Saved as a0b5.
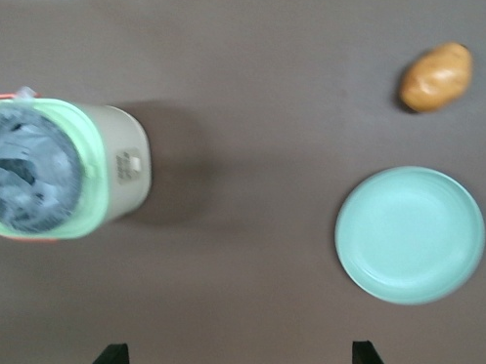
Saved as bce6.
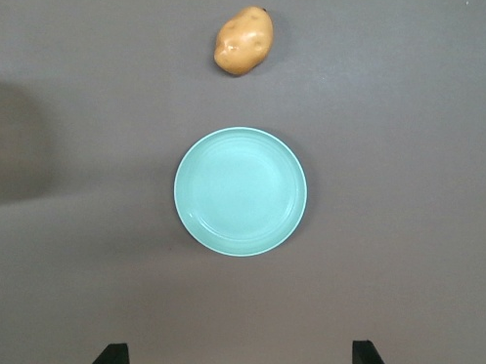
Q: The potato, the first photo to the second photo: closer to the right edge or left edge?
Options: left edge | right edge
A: left edge
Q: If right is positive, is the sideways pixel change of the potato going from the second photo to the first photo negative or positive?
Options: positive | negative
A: positive
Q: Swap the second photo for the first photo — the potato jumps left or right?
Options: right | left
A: right
